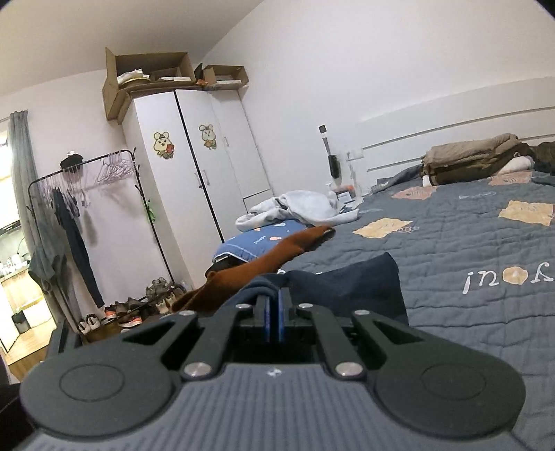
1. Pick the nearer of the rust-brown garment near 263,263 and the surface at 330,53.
The rust-brown garment near 263,263 is nearer.
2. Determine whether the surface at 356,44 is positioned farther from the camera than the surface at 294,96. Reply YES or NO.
NO
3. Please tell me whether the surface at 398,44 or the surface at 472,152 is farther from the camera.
The surface at 398,44 is deeper.
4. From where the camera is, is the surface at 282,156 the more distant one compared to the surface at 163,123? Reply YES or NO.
YES
